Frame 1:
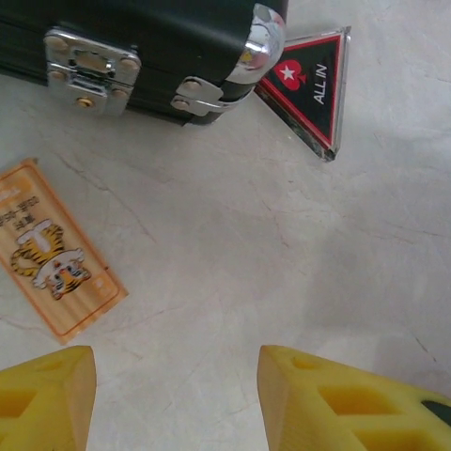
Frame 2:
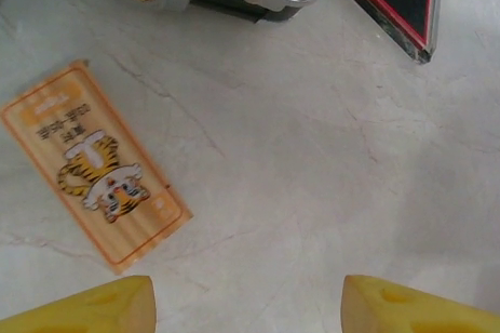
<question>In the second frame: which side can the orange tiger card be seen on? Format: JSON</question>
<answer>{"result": "left"}</answer>
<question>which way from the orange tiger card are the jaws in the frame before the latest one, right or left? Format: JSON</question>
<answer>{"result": "right"}</answer>
